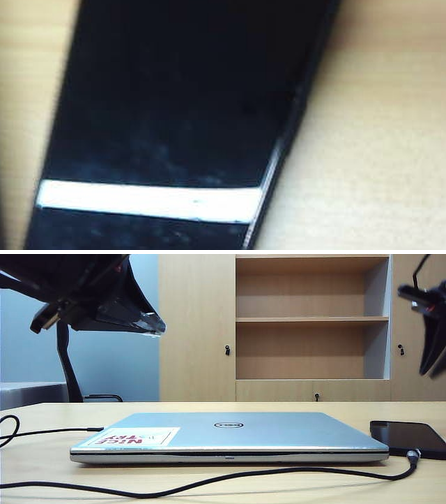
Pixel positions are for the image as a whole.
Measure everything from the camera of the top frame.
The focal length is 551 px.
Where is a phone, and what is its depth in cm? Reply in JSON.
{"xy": [187, 123], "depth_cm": 17.8}
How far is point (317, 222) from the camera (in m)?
0.178
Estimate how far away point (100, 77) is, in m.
0.188
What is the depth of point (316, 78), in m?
0.172
